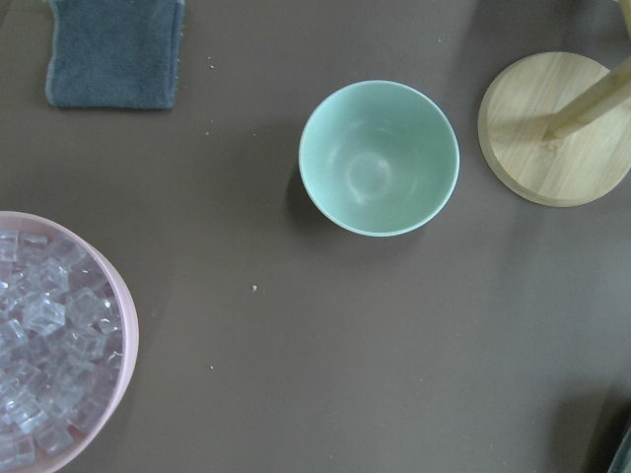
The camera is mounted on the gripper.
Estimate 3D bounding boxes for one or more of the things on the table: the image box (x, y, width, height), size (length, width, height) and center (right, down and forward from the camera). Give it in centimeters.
mint green cup: [299, 81, 160, 155], [13.0, 13.0, 5.5], [5.4, -6.4, 41.0] cm

